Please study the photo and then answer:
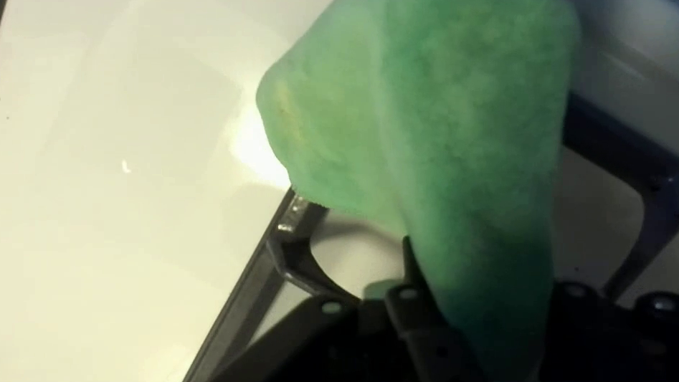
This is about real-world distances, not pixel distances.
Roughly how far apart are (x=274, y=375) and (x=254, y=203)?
14.8cm

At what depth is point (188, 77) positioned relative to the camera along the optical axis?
22.7cm

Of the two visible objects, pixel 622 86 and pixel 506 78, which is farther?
pixel 622 86

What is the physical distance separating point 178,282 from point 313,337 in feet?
0.55

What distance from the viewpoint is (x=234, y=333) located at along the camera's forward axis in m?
0.26

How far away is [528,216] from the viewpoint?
117mm

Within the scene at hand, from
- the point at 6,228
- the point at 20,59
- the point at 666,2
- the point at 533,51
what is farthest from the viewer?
the point at 6,228

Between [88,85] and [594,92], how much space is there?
0.21 metres

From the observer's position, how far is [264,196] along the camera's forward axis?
23.8 centimetres

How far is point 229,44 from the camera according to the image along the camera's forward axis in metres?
0.22

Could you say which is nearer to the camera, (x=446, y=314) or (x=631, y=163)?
(x=446, y=314)

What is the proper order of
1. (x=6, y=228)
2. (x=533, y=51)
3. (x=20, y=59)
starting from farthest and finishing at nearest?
(x=6, y=228) > (x=20, y=59) > (x=533, y=51)

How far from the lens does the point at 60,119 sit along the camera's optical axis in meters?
0.24

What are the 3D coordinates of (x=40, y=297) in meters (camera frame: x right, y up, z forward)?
(-0.151, -0.055, 0.275)

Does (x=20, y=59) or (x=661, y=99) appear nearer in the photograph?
(x=661, y=99)

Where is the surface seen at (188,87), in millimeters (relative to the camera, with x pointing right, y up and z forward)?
(-64, 44, 229)

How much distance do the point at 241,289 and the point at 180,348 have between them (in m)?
0.05

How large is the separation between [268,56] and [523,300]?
0.481 ft

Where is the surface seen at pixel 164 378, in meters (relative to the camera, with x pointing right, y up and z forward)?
(-0.091, -0.098, 0.278)

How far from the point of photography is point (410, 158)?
12.1 centimetres

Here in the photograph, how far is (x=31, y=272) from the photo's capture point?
0.27 meters

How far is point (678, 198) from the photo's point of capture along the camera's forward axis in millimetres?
190

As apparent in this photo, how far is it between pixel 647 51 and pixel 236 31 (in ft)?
0.52
